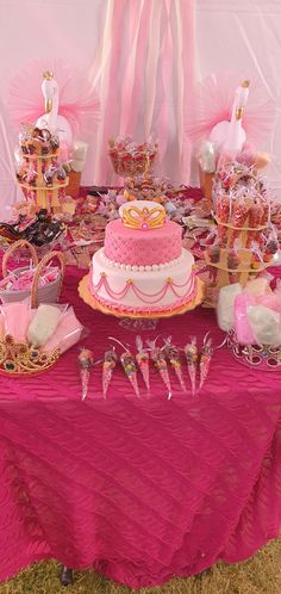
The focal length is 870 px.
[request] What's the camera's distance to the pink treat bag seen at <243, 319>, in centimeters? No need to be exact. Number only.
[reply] 214
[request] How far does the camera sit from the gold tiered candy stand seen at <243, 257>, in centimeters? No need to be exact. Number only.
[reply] 238
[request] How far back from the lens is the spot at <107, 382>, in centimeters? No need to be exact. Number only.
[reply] 206
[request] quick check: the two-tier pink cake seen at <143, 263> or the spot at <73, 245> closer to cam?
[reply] two-tier pink cake seen at <143, 263>
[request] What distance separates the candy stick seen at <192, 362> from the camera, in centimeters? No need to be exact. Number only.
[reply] 213
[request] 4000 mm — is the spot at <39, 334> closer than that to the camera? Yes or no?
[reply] yes
